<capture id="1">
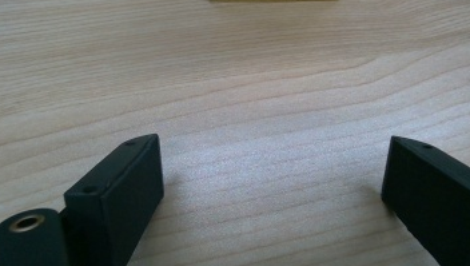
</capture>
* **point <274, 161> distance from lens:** 4 inches
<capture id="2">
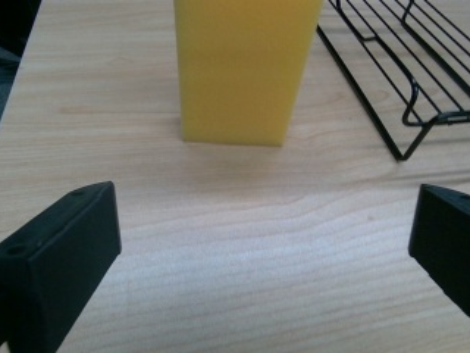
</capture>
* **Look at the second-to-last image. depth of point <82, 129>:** 5 inches
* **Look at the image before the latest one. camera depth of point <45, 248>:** 2 inches
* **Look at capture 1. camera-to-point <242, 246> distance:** 4 inches
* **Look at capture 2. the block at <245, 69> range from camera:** 7 inches
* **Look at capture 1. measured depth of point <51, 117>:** 5 inches
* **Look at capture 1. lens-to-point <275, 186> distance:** 4 inches
